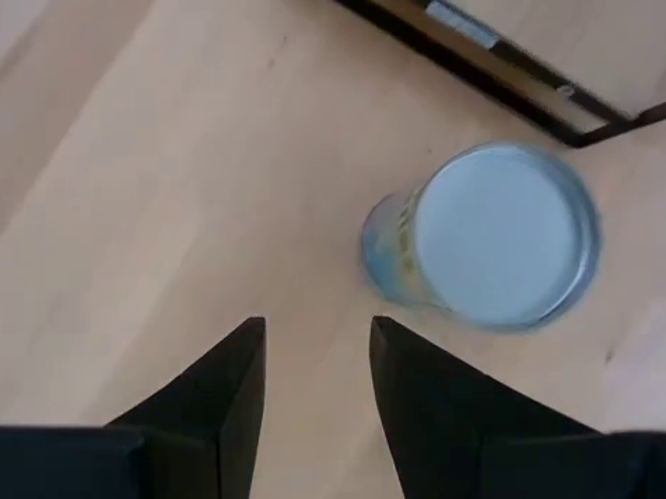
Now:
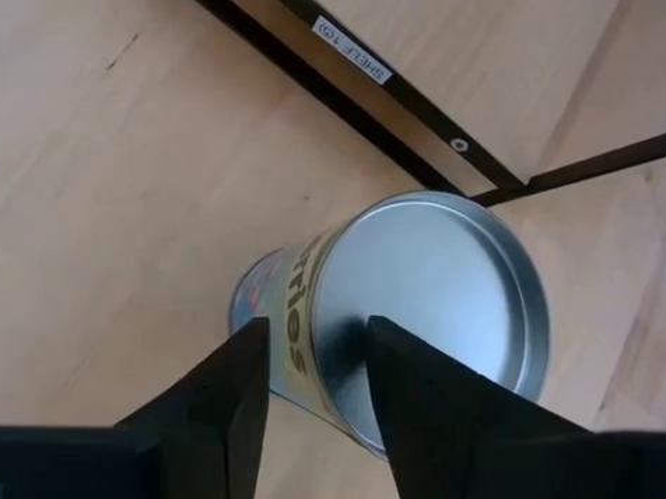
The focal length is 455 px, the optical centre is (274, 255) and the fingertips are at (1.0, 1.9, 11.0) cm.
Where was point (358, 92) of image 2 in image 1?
[474, 57]
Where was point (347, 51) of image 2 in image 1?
[458, 24]
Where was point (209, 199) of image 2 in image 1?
[348, 153]
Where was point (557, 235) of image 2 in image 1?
out of view
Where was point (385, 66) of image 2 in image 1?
[491, 32]
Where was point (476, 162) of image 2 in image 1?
[584, 104]
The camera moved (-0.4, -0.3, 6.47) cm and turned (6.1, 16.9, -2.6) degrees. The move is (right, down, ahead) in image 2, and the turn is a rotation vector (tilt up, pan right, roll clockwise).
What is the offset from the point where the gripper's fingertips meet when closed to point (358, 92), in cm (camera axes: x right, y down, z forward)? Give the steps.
Match in image 1: (474, 57)
Lens distortion: small, but the point shifts too little to triangulate reliably
Estimated depth ≈ 20.0 cm
Right of the camera = (x − centre x) × depth / focal length = (358 − 274) × 20.0 / 455 = 3.7 cm
Down from the camera = (y − centre y) × depth / focal length = (92 − 255) × 20.0 / 455 = -7.2 cm
Offset = (right, down, depth) − fingertips = (3.7, -7.2, 20.0) − (1.0, 1.9, 11.0) = (2.7, -9.1, 9.0) cm
Between the fingers? no
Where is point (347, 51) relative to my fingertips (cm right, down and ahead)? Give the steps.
Match in image 1: (458, 24)
Lens distortion: small
With the camera's turn undone = (458, 24) rotated by (-6.1, -16.9, 2.6) degrees = (318, 100)
Parallax in y = 100 − 51 = 49 px
Pixels from centre = 100 − 255 = -155 px
Depth = (focal length × move down − pixels from centre × move ahead) / parallax = (455 × (-0.3) − (-155) × 6.47) / 49 = (-136.5 − (-1002.85)) / 49 = 866.35 / 49 = 17.7 cm
Right of the camera = (x − centre x) × depth / focal length = (347 − 274) × 17.7 / 455 = 2.8 cm
Down from the camera = (y − centre y) × depth / focal length = (51 − 255) × 17.7 / 455 = -7.9 cm
Offset = (right, down, depth) − fingertips = (2.8, -7.9, 17.7) − (1.0, 1.9, 11.0) = (1.8, -9.8, 6.7) cm
Between the fingers? no
